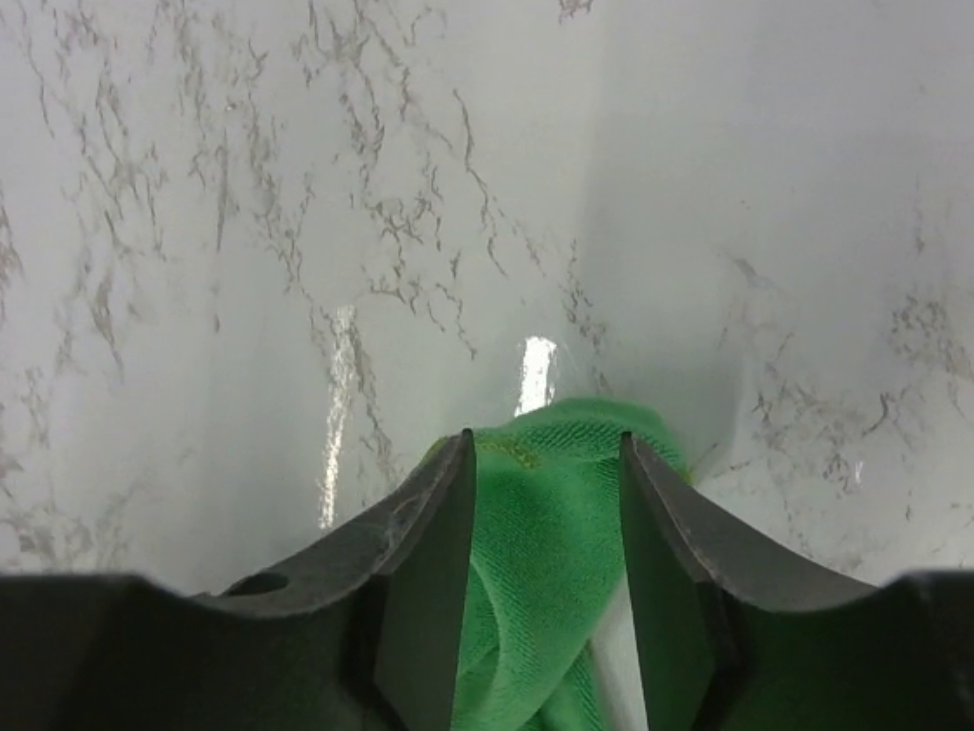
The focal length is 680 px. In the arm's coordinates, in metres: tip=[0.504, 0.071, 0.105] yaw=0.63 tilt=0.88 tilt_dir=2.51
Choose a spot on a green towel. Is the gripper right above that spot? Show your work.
Green towel: at (547, 542)
Where the gripper would land: (607, 426)
Gap right in the image ≈ -0.021 m
Gap up in the image ≈ -0.038 m
Image right, in the arm's axes = (cos(yaw), sin(yaw)) = (cos(0.63), sin(0.63)) = (0.808, 0.589)
Image up, in the arm's axes = (-sin(yaw), cos(yaw)) = (-0.589, 0.808)
Move = gap right × image right + gap up × image up = -0.021 × (0.808, 0.589) + (-0.038) × (-0.589, 0.808) = (0.005, -0.043) m
Target = tip + move = (0.504, 0.071) + (0.005, -0.043) = (0.509, 0.028) m
Distance to move = √(0.005² + (-0.043)²) = 0.043 m
Lined up (within 0.02 m)? 0.043 ≥ 0.02, so no
